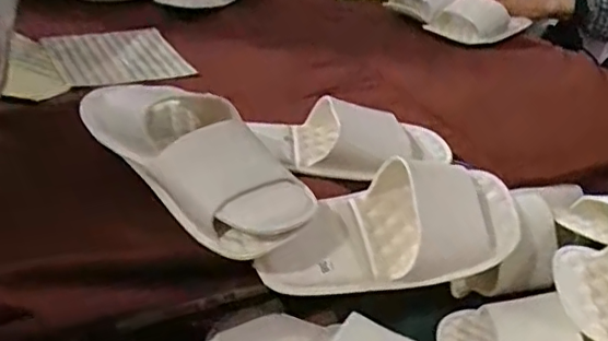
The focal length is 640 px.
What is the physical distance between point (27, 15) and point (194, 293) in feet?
1.609

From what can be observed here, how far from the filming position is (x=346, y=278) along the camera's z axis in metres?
0.536

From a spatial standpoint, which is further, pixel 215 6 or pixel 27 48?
pixel 215 6

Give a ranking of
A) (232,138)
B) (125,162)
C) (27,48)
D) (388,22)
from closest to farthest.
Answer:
(232,138) → (125,162) → (27,48) → (388,22)

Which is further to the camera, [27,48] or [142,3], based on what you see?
[142,3]

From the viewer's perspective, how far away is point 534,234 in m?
0.633

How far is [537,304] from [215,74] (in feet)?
1.717

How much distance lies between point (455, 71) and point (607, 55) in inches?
12.44

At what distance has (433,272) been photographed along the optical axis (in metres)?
0.554

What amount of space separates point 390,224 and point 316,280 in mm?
86

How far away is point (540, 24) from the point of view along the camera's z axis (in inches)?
43.17

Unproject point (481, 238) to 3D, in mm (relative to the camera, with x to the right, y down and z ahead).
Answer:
(158, 61, 572)

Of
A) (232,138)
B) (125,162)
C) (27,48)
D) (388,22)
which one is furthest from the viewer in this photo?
(388,22)

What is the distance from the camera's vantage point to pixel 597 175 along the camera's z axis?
0.749 metres

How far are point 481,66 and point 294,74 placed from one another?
33.0 centimetres

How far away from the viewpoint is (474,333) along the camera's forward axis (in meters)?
0.588

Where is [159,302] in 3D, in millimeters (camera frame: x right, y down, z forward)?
(-120, 109, 532)

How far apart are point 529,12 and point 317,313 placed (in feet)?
2.411

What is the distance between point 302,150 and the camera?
646 mm

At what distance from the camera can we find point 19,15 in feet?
2.800

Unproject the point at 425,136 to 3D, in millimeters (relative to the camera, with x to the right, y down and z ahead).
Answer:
(124, -35, 653)

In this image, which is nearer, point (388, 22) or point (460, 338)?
point (460, 338)

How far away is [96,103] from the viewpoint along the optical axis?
0.570 metres
